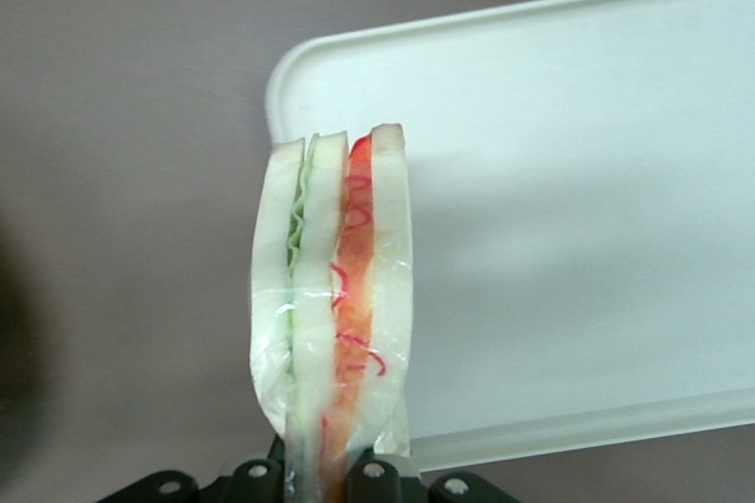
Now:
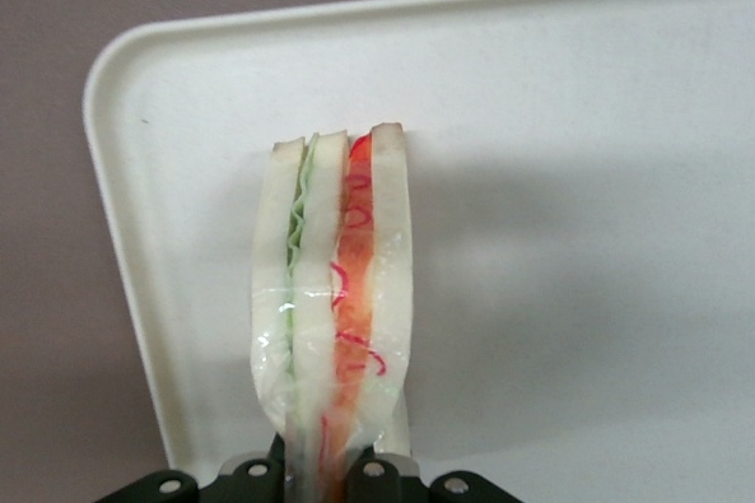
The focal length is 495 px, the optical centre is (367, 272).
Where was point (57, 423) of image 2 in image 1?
[229, 347]
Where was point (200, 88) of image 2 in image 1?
[346, 81]
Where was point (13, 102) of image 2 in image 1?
[209, 101]
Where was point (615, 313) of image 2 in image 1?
[646, 226]
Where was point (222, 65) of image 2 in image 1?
[362, 64]
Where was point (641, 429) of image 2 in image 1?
[671, 315]
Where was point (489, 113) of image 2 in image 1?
[550, 86]
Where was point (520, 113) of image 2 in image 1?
[571, 85]
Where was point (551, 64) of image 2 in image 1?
[591, 48]
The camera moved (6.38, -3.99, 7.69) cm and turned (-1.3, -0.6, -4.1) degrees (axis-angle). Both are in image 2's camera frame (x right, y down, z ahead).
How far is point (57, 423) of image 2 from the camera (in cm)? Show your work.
Match in image 1: (229, 347)
Lens distortion: small
Corrected for the turn = (229, 347) rotated by (1.3, 0.6, 4.1) degrees = (230, 326)
Disparity in x = 230 - 57 = 173 px
Pixels from centre = 230 - 367 = -137 px
Depth = (focal length · move right - pixels from centre · move ahead) / disparity = (495 · 6.38 - (-137) · 7.69) / 173 = (3158.1 - (-1053.53)) / 173 = 4211.63 / 173 = 24.3 cm
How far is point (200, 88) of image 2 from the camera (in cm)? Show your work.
Match in image 1: (346, 81)
Lens distortion: small
Corrected for the turn = (346, 81) rotated by (1.3, 0.6, 4.1) degrees = (365, 67)
Disparity in x = 365 - 200 = 165 px
Pixels from centre = 365 - 367 = -2 px
Depth = (focal length · move right - pixels from centre · move ahead) / disparity = (495 · 6.38 - (-2) · 7.69) / 165 = (3158.1 - (-15.38)) / 165 = 3173.48 / 165 = 19.2 cm
